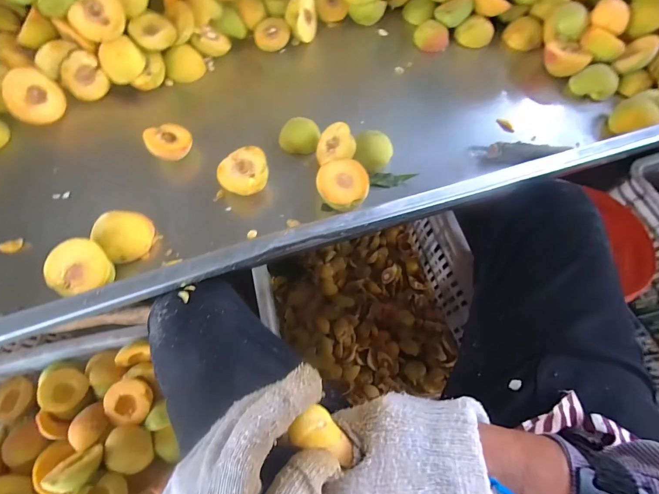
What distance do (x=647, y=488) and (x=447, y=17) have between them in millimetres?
643

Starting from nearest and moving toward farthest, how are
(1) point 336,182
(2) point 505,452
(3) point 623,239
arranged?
(2) point 505,452 < (1) point 336,182 < (3) point 623,239

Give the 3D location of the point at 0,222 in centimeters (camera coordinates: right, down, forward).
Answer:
(-45.2, -3.3, 46.1)

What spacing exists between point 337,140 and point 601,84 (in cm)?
43.1

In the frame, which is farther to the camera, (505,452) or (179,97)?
(179,97)

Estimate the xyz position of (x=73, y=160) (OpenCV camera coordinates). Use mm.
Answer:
(-387, -131, 509)

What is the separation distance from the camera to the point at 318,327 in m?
0.618

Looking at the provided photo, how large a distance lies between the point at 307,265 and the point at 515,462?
0.489 metres

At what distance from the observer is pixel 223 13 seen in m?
0.535

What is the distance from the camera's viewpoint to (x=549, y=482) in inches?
7.19

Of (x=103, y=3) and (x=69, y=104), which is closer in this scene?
(x=103, y=3)

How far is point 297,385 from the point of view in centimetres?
20.9

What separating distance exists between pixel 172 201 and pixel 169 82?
21.6 centimetres

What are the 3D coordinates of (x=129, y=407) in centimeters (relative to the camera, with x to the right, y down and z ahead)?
(-27.9, 22.4, 47.2)

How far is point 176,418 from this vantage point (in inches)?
12.65

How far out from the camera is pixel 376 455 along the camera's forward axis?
20.1 cm

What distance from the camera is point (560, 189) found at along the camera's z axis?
0.387 meters

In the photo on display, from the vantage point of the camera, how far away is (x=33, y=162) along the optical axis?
1.583 feet

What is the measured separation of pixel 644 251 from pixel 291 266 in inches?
25.96

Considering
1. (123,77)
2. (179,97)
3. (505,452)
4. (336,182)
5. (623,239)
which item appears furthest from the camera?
(623,239)

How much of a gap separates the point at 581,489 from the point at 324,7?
0.673 meters

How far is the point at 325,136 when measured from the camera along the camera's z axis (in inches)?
18.13

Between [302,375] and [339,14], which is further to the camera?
[339,14]
